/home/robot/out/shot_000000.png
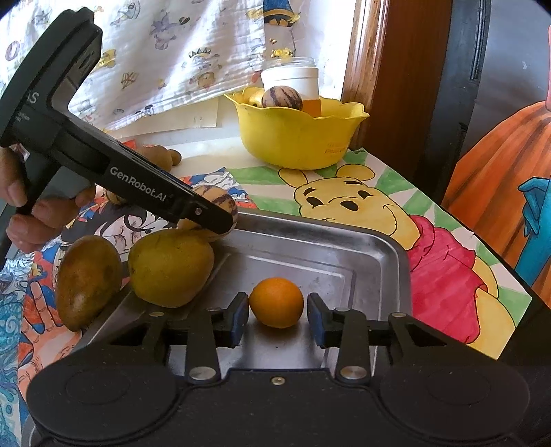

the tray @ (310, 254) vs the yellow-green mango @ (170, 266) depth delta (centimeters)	7.5
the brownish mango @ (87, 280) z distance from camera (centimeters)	13.9
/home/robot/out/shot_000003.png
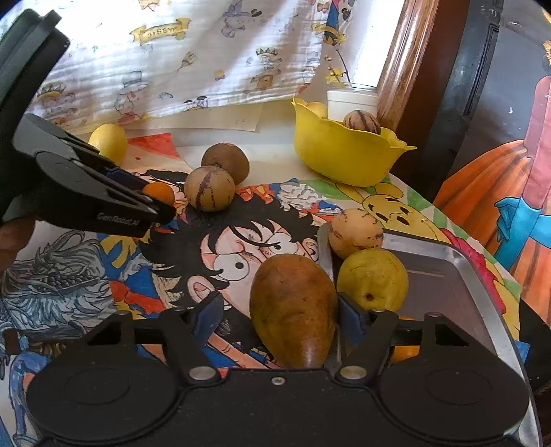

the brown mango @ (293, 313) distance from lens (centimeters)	11.6
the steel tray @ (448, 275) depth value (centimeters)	24.8
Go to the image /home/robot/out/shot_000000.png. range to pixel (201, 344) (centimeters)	7.3
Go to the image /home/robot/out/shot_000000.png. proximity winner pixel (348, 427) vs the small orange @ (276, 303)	pixel (348, 427)
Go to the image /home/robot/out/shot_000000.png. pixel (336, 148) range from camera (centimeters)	33.5
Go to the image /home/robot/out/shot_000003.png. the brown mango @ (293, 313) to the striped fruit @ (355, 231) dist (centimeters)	12.0
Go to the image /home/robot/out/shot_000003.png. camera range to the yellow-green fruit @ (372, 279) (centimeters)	15.7
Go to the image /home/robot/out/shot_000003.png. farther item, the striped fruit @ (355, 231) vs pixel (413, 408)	striped fruit @ (355, 231)
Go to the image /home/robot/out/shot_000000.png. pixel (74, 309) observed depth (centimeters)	13.2
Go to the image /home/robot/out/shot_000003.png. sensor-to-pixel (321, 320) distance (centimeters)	11.7
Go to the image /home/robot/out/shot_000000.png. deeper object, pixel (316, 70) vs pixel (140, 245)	pixel (316, 70)
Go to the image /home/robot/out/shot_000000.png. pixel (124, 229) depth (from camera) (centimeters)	23.8
